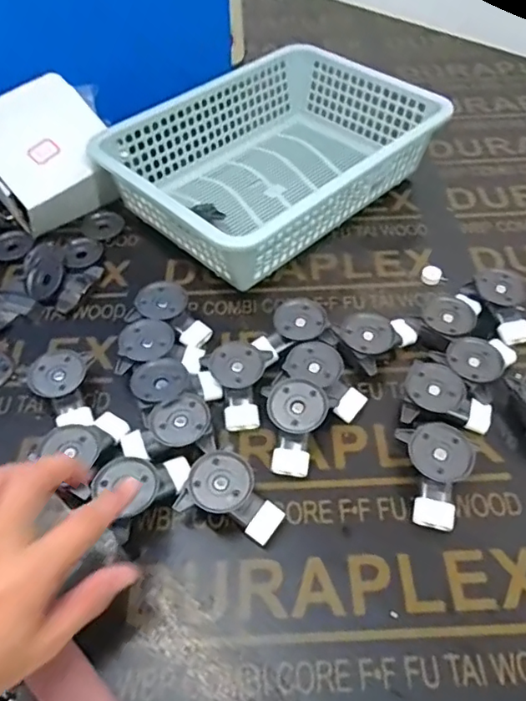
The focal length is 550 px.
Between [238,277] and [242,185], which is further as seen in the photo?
[242,185]

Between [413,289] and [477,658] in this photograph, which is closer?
[477,658]

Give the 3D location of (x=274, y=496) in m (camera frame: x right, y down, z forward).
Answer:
(0.008, 0.102, 0.381)

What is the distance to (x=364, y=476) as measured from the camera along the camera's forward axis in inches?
15.51

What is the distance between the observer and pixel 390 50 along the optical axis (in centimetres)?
81.9

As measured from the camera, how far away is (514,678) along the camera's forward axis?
1.026 feet

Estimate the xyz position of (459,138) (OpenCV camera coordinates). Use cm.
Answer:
(23.9, -25.8, 66.5)

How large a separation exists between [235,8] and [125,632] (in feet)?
2.50

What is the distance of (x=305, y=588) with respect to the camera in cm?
34.5

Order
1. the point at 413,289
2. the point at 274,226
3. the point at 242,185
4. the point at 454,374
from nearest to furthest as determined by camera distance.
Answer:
the point at 454,374 < the point at 274,226 < the point at 413,289 < the point at 242,185

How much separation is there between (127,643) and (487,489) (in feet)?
0.84

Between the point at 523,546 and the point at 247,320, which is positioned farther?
the point at 247,320

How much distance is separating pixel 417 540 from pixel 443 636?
0.06 m

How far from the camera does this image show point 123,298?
51.2 centimetres

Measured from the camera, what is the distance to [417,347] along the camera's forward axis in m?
0.46

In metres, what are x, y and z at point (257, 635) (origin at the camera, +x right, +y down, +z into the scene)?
(-0.003, 0.172, 0.330)

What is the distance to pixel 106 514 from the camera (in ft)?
1.02

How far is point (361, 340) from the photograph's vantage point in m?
0.44

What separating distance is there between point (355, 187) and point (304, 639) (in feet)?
1.27

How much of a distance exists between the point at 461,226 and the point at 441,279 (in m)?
0.09

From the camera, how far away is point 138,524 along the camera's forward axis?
370 mm

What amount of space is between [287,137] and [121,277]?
30.1 centimetres

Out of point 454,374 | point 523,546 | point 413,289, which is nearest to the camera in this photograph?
point 523,546
